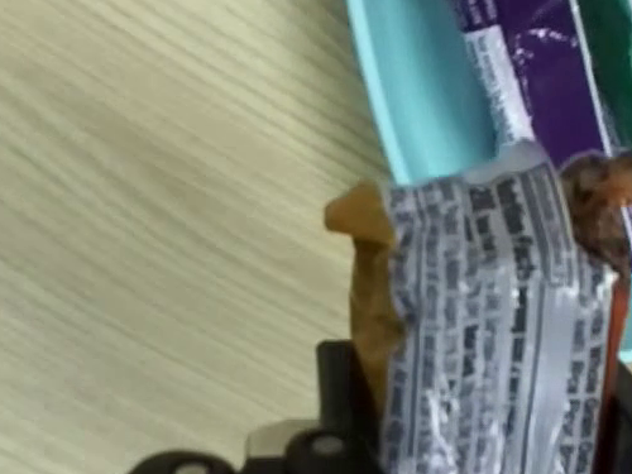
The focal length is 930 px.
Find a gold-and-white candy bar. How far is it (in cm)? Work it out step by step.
Pixel: (489, 384)
Edge pixels: (357, 349), (605, 380)
Size in pixels = √((605 - 357)² + (380 - 349)²) = 250 px
Actual size ≈ 3.8 cm
Depth = focal length · actual size / size in pixels = 930 · 3.8 / 250 = 14.1 cm
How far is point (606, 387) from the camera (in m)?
0.138
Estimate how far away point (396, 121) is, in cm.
24.2
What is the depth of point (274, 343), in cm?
27.9
